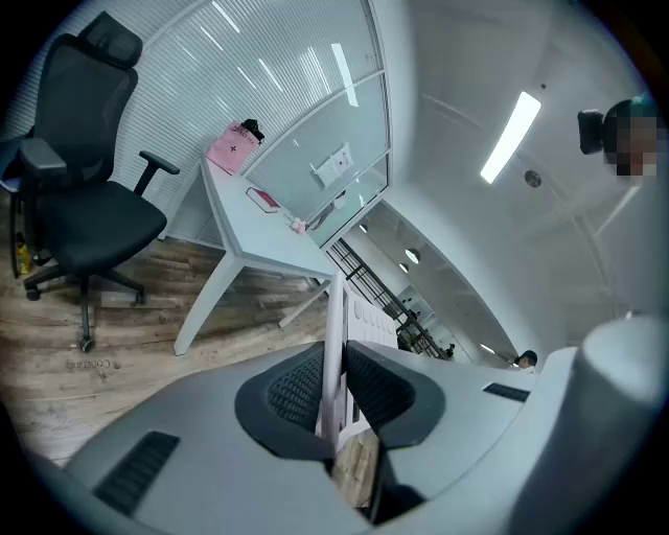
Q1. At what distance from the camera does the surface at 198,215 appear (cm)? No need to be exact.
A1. 107 cm, roughly.

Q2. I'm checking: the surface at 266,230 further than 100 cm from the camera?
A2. No.

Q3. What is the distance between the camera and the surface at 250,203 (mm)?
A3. Roughly 750 mm.

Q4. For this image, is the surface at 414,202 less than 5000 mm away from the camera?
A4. Yes.

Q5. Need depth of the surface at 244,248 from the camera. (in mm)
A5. 402 mm from the camera.

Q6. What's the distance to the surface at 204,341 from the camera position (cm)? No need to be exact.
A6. Around 75 cm.

